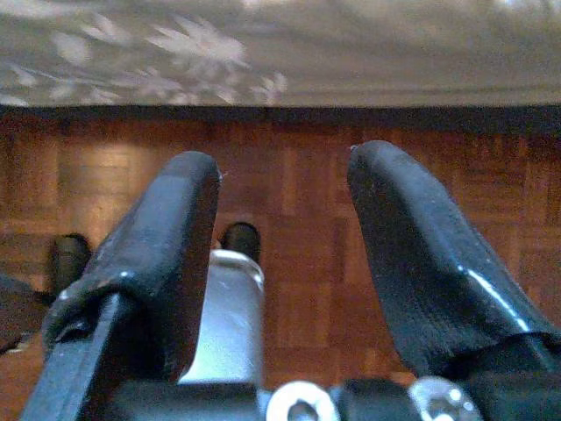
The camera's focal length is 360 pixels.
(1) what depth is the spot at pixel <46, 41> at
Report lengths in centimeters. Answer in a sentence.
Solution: The estimated depth of the spot at pixel <46, 41> from the camera is 35.2 cm.
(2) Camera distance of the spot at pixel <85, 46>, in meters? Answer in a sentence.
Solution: In this image, the depth of the spot at pixel <85, 46> is roughly 0.358 m.
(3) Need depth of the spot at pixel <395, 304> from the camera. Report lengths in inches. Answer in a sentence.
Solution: In this image, the depth of the spot at pixel <395, 304> is roughly 2.9 in.
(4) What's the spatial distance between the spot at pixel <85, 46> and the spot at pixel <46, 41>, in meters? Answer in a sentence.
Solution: A string stretched from the spot at pixel <85, 46> to the spot at pixel <46, 41> would measure 0.036 m.
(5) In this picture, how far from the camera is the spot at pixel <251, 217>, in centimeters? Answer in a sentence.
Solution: From the viewpoint of this photo, the spot at pixel <251, 217> is 67.2 cm away.
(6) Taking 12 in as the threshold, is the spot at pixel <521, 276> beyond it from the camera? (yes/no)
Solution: yes
